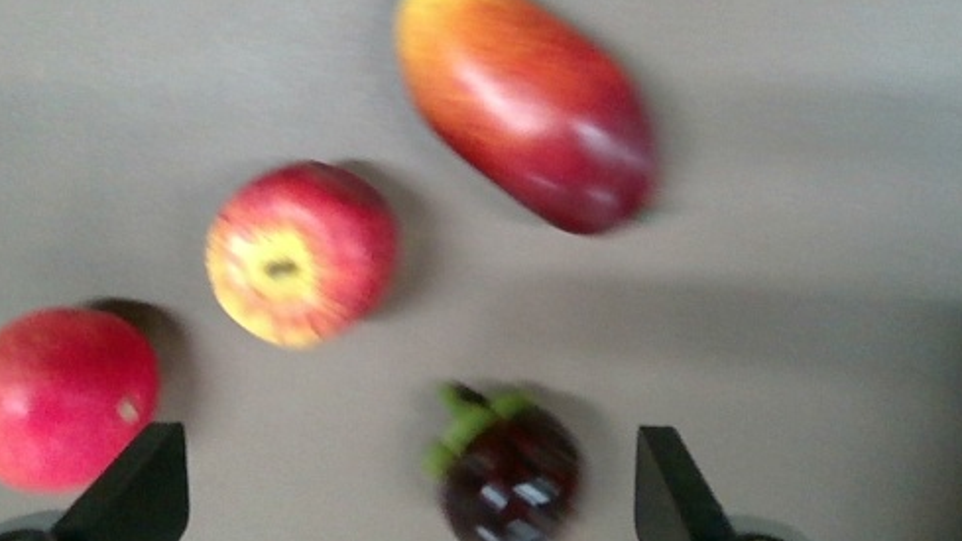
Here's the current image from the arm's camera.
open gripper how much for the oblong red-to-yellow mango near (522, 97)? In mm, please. 62 mm
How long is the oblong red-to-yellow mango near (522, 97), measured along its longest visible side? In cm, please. 11.8 cm
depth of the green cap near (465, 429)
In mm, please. 307 mm
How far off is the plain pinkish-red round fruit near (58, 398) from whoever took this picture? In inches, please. 11.9 in
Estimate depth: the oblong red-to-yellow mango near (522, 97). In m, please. 0.264 m
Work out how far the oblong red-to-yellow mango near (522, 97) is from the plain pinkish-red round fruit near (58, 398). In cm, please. 21.9 cm
